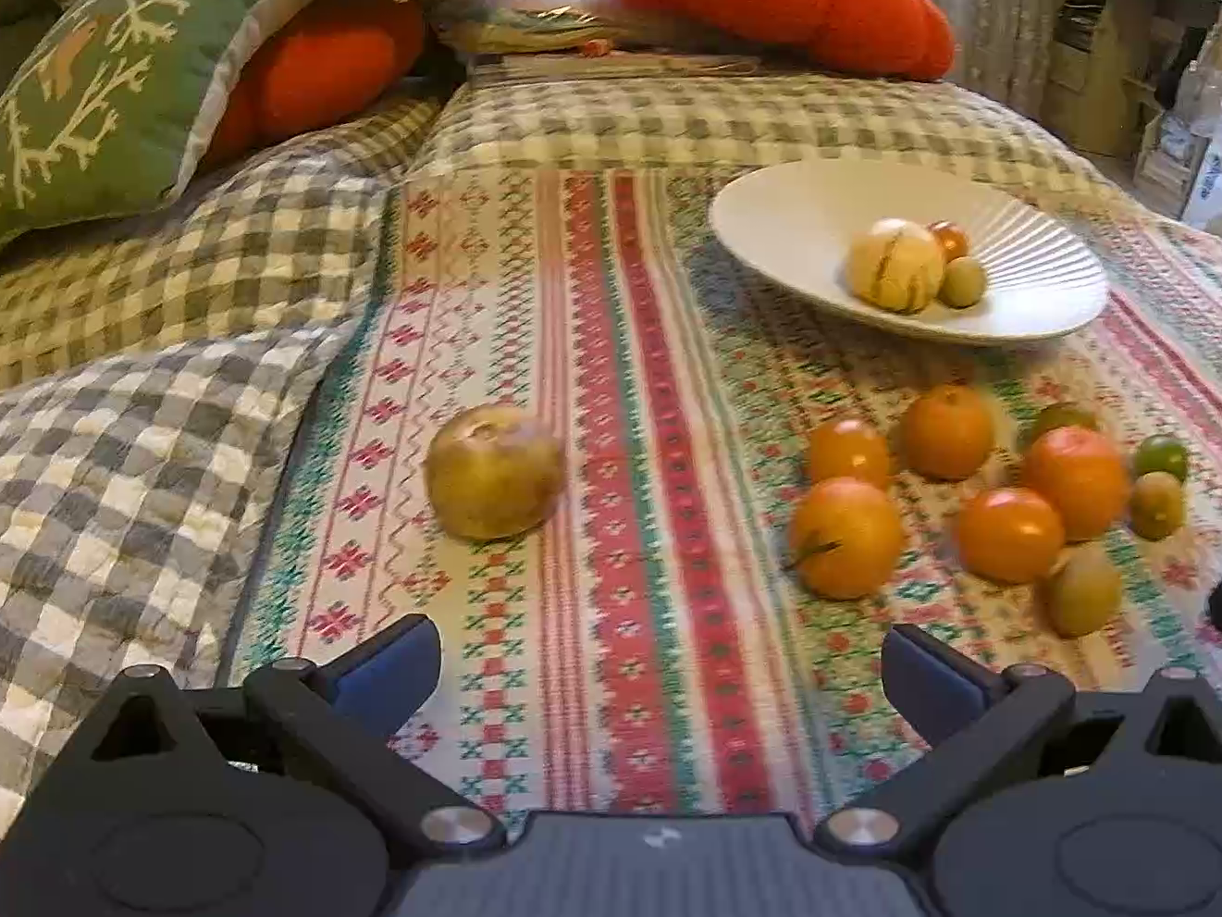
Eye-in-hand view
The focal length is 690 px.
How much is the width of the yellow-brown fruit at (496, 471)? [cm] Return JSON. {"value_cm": 4.8}
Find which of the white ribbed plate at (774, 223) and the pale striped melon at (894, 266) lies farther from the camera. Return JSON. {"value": "white ribbed plate"}
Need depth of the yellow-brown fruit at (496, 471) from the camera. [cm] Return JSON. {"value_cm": 21.9}
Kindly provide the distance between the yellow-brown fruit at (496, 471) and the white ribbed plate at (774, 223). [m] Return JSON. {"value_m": 0.229}
